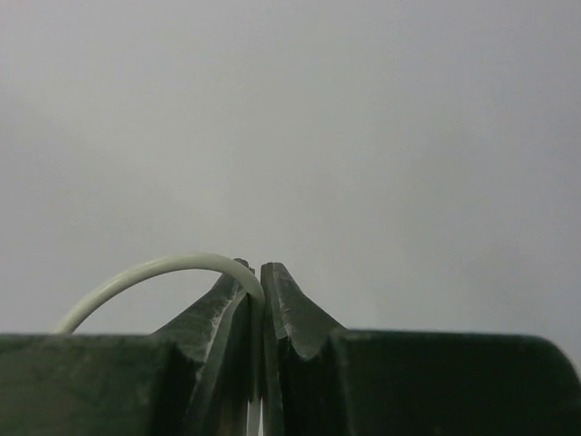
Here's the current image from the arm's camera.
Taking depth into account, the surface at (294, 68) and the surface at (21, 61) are 0.22 m apart.
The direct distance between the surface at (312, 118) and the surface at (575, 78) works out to 0.18 m.
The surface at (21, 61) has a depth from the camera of 0.30 m.
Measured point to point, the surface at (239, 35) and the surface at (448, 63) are 0.15 m apart.
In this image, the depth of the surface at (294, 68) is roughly 0.29 m.
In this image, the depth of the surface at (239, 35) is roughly 0.29 m.
